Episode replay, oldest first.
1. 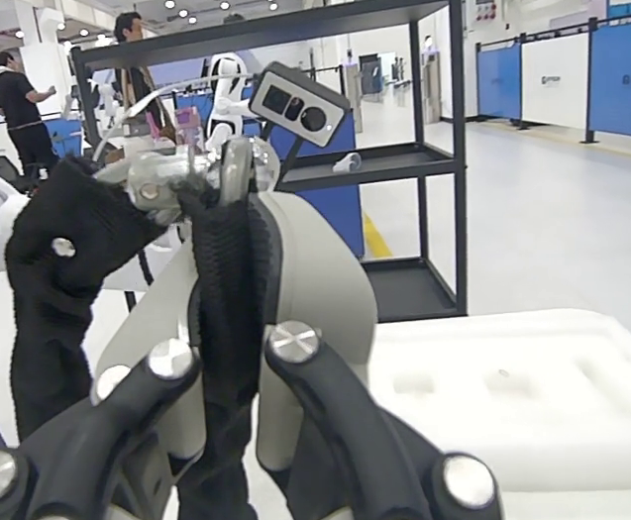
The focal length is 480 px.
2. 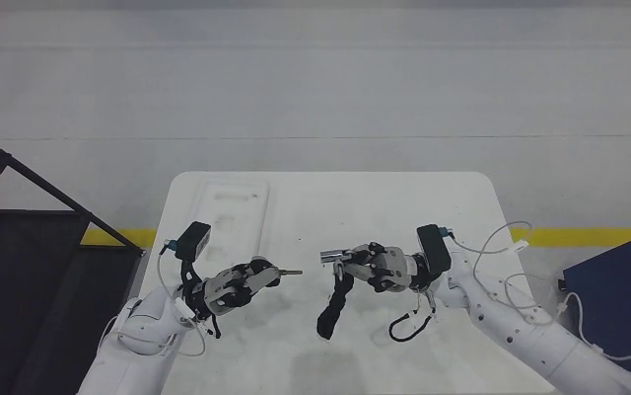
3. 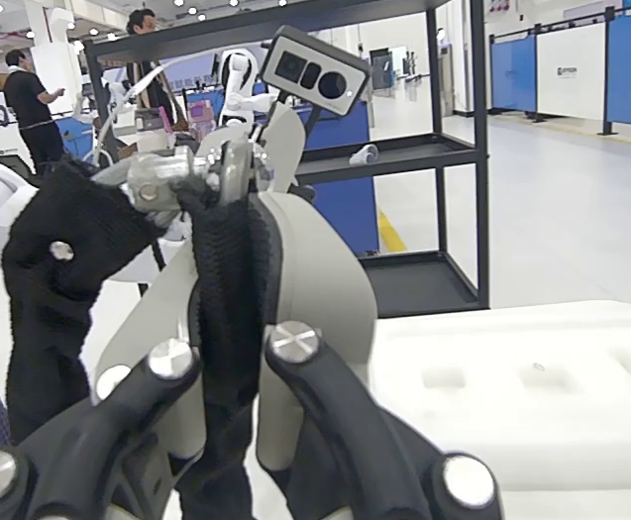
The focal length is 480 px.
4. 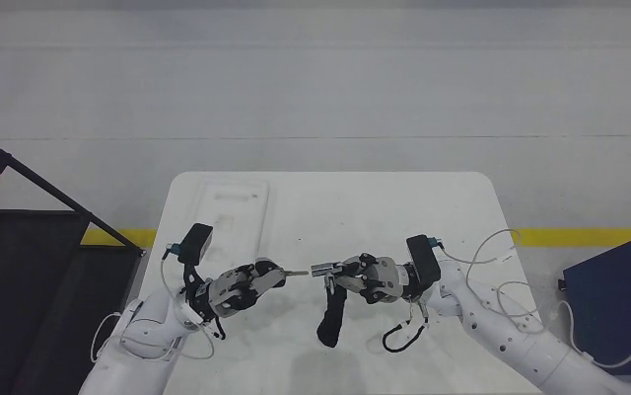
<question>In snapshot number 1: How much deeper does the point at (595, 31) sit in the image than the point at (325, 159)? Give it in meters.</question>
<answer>Roughly 2.50 metres.</answer>
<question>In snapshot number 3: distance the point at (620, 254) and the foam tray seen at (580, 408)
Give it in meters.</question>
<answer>Close to 1.88 metres.</answer>
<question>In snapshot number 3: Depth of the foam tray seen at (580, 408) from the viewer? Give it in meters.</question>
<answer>Estimated at 0.43 metres.</answer>
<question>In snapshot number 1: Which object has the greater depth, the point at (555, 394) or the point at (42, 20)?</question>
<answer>The more distant is the point at (42, 20).</answer>
